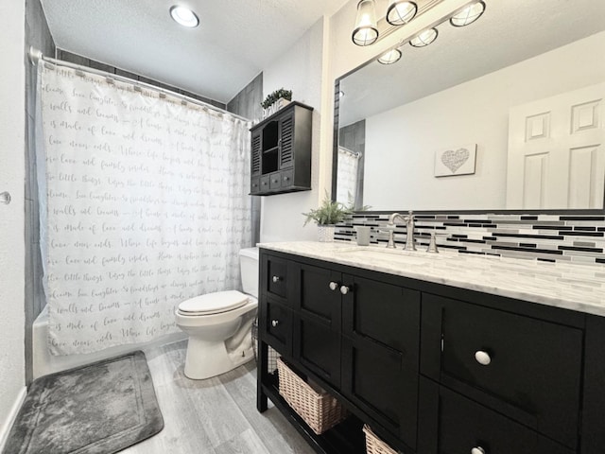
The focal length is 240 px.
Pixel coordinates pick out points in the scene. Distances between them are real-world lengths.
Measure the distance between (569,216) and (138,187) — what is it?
2342 mm

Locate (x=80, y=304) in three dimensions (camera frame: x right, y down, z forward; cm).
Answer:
(-146, 51, 161)

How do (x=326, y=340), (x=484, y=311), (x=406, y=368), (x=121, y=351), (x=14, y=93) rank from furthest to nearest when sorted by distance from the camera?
(x=121, y=351)
(x=14, y=93)
(x=326, y=340)
(x=406, y=368)
(x=484, y=311)

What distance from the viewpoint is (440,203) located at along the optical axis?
1.13m

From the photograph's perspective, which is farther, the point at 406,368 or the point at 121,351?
the point at 121,351

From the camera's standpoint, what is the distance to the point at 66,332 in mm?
1568

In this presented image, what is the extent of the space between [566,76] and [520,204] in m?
0.45

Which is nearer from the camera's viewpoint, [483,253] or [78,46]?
[483,253]

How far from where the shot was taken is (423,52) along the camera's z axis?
120 centimetres

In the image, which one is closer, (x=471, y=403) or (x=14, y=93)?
(x=471, y=403)

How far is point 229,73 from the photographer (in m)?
2.32

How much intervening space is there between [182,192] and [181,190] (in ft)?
0.07

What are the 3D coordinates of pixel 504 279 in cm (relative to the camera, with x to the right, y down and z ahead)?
(49, 13, 59)

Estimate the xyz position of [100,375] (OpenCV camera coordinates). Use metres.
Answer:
(-1.30, 0.95, 1.58)

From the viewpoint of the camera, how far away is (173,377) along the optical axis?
1.60 meters

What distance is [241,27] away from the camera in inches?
68.9

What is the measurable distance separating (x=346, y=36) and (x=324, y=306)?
1.64 m

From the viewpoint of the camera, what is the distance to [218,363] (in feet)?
5.42

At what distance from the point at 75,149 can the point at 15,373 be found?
50.4 inches

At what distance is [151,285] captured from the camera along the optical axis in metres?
1.86

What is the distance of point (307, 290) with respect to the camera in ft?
3.35

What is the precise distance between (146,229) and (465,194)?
204 centimetres

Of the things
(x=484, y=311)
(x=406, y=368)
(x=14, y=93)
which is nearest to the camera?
(x=484, y=311)
